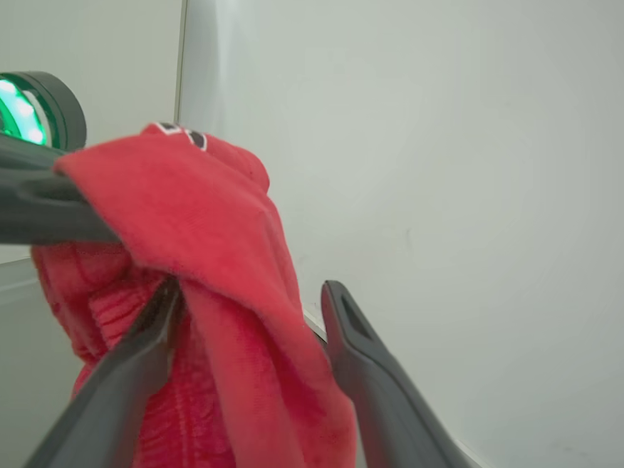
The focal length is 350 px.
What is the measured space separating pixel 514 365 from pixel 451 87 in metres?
0.440

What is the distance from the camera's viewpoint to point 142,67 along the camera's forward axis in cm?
70.3

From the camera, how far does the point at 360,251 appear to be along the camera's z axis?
74.6 centimetres

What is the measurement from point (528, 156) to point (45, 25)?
801 mm

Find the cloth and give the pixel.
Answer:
[201, 219]

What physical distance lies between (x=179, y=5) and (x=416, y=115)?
52.7cm

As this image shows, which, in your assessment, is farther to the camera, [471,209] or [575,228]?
[471,209]

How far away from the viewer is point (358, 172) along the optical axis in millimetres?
720

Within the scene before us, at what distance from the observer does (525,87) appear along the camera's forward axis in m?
0.515

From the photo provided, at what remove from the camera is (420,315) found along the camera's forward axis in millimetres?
671

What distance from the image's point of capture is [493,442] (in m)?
0.606

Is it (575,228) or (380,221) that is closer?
(575,228)

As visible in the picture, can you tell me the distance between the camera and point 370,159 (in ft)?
2.287

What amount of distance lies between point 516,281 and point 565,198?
0.432 ft

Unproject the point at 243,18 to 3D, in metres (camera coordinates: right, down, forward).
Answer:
(-0.165, -0.512, 0.850)

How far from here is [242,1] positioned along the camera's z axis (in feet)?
2.821

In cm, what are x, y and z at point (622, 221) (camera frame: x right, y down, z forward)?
(37.2, -1.4, 46.3)
